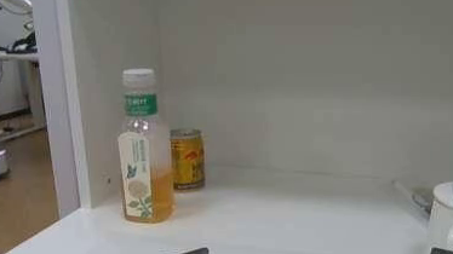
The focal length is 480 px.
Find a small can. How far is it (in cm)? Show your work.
Location: (188, 154)
Endpoints: (187, 130), (187, 189)
Apparent span = 189 - 130 = 59 px
Actual span ≈ 9.4 cm
Depth = focal length * actual span / apparent span = 480 * 9.4 / 59 = 76.5 cm
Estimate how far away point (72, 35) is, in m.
0.62
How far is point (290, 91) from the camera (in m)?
0.83
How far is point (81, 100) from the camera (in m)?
0.65
